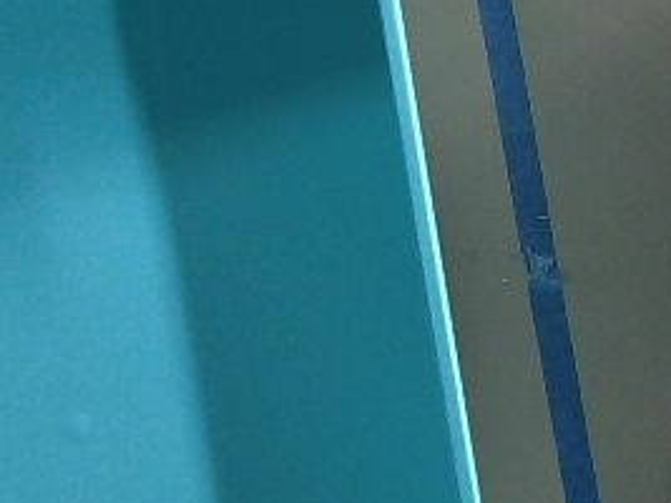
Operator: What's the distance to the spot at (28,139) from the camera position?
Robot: 0.359 metres or so.
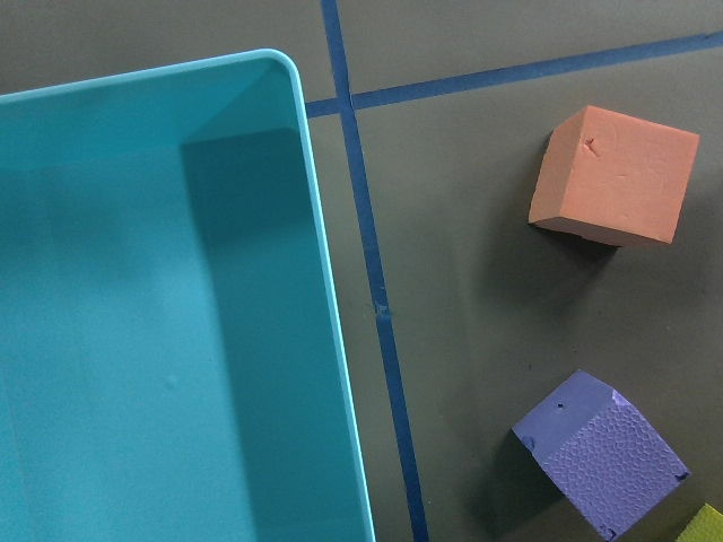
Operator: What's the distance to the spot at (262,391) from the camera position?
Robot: 0.345 metres or so.
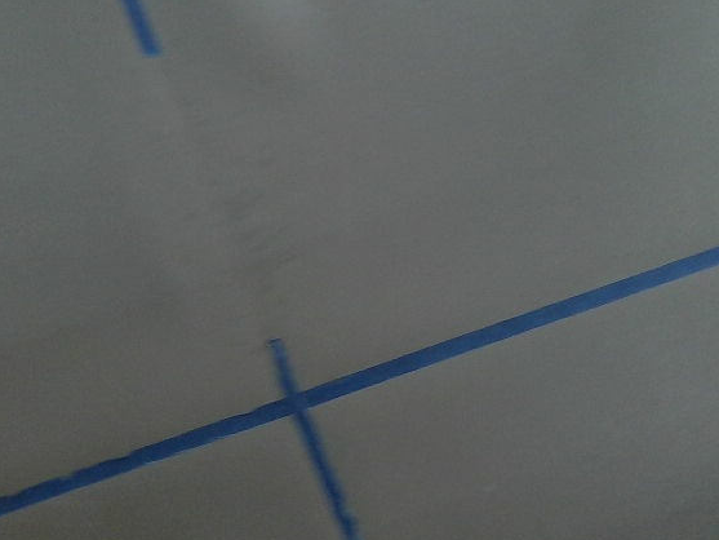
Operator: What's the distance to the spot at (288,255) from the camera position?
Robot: 0.332 metres or so.
